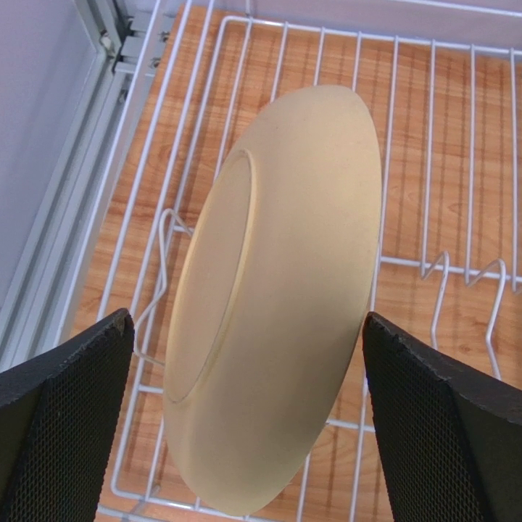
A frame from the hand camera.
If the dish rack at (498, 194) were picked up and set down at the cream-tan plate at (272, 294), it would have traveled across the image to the left.
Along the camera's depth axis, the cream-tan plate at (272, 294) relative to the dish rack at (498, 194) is closer.
